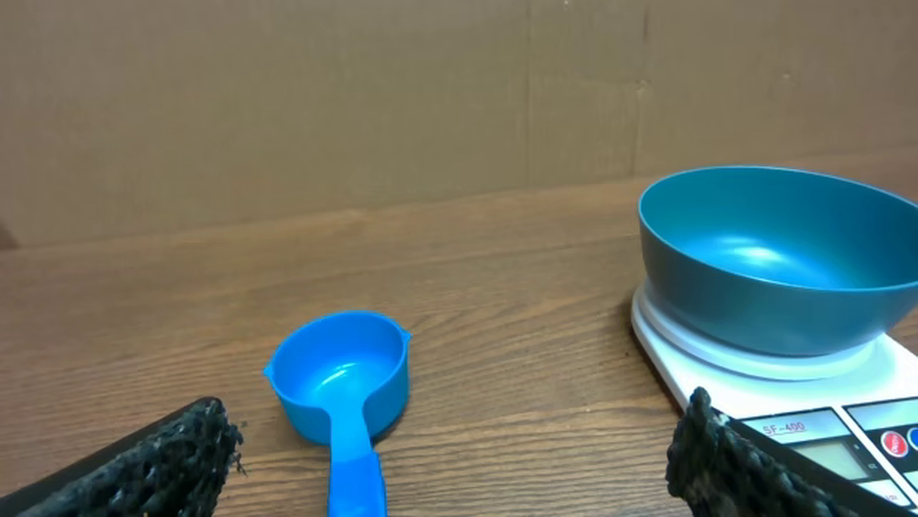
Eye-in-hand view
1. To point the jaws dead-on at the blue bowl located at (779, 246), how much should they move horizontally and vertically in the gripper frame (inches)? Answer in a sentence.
The alignment correction needed for the blue bowl located at (779, 246) in the tool frame is 9.6 in right and 2.9 in down.
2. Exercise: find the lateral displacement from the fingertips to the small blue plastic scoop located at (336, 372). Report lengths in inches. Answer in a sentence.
Centering the tool tip on the small blue plastic scoop located at (336, 372) calls for a sideways translation of 3.5 in left.
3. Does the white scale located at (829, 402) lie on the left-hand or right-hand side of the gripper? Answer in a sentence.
Relative to my fingers, the white scale located at (829, 402) is on my right.
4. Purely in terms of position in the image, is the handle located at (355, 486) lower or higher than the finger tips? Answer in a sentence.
In the image, the handle located at (355, 486) appears lower than the finger tips.
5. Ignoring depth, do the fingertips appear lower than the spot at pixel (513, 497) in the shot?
No.
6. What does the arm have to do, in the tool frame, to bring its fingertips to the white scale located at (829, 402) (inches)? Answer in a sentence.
The TCP reaches the white scale located at (829, 402) after a tool-frame translation of 8.3 in right, 4.6 in down and 5.1 in forward.
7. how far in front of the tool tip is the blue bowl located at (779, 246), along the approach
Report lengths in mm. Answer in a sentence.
The blue bowl located at (779, 246) lies ahead of the gripper tips, along the gripper axis, by 252 mm.
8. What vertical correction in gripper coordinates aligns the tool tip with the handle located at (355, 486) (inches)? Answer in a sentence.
The up/down move of the end effector in its own frame that lines it up with the handle located at (355, 486) is 4.5 in down.
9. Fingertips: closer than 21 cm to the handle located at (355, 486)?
yes
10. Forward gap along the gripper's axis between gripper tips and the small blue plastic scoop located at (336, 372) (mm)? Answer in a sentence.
Looking down the gripper's axis, the fingertips are behind the small blue plastic scoop located at (336, 372) by 191 mm.
